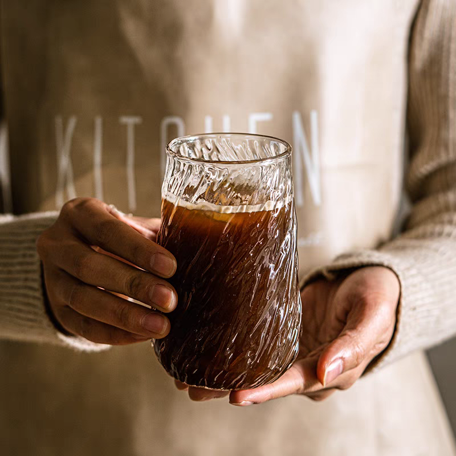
From the viewpoint of this photo, the glass rim is 43.5 cm away.
The picture puts the textured glass cup at a depth of 44.9 cm.
The distance between the lens and the spot at pixel (x=266, y=243) is 45.4 cm.
